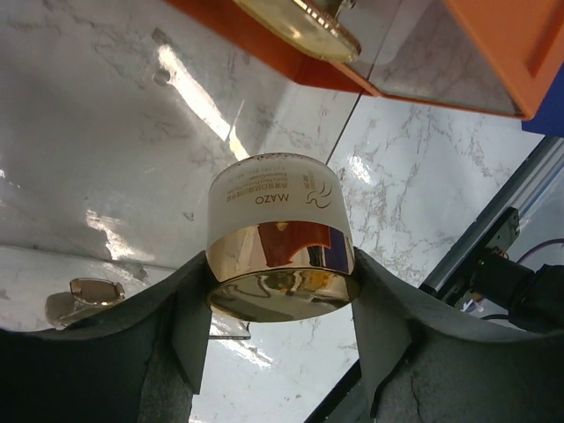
**Question:** Point <396, 59> and point <342, 403>: which one is nearer to the camera?
**Answer:** point <396, 59>

**Question:** What's the depth to point <326, 228> in inches?
**Answer:** 4.5 inches

**Question:** Report the depth value at point <193, 348>. Report lengths in inches.
**Answer:** 4.1 inches

**Question:** Quick one: depth of point <475, 60> in inches?
**Answer:** 3.9 inches

**Question:** Which is more close to camera, point <404, 28> or point <201, 216>?
**Answer:** point <404, 28>

**Question:** What is the distance between point <396, 59> and point <404, 28>, measured point to point in inches?
**Answer:** 1.0 inches

